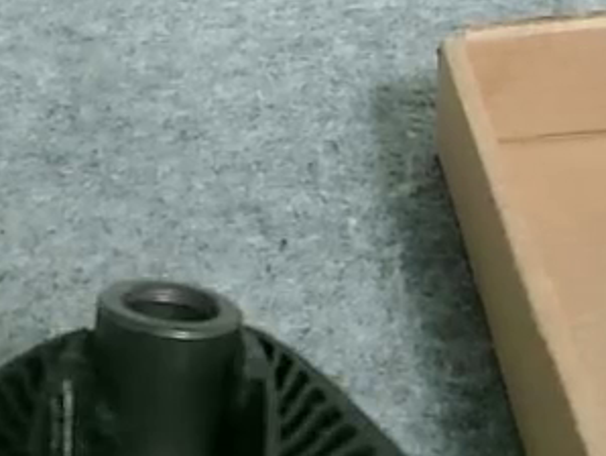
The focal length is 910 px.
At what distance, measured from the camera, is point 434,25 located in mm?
309

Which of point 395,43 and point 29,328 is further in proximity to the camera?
point 395,43

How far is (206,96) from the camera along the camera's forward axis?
28.6cm

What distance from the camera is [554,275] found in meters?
0.235

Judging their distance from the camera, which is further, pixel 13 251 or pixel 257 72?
pixel 257 72

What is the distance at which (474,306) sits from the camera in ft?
0.758

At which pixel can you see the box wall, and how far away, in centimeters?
[503, 247], 19.8 centimeters

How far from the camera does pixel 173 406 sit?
11.9cm

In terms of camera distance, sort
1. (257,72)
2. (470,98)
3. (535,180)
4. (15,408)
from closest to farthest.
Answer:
(15,408) < (470,98) < (535,180) < (257,72)

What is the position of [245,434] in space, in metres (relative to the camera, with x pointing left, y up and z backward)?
(0.008, -0.027, -0.122)

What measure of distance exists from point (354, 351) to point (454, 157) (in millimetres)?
55

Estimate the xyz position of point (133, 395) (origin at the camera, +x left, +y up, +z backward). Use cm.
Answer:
(2.2, -2.2, -11.8)

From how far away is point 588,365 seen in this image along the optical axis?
0.714 feet

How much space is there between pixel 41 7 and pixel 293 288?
0.158 m

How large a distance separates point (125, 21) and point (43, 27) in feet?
0.095

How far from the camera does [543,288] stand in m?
0.185

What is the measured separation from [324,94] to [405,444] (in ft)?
0.394

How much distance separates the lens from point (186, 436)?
121 mm
